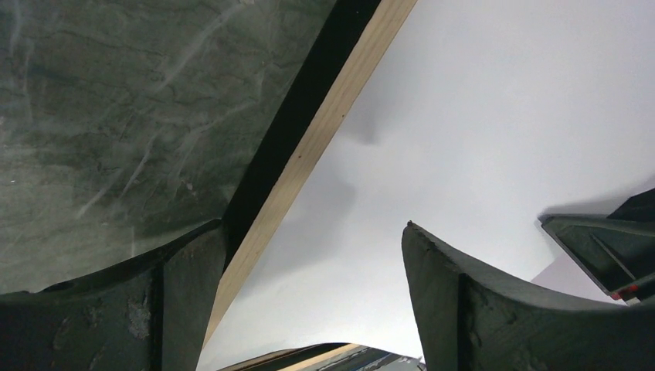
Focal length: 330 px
Guess how far the spot at (446, 251) is from the lens.
approximately 105mm
Guess how far the spot at (83, 65) is from the lens.
approximately 92mm
Guess how far the spot at (161, 193) is from the lens.
approximately 132mm
Guess how far the spot at (75, 58) is from the lens.
approximately 90mm
Guess how far the spot at (292, 170) is from the lens.
approximately 136mm
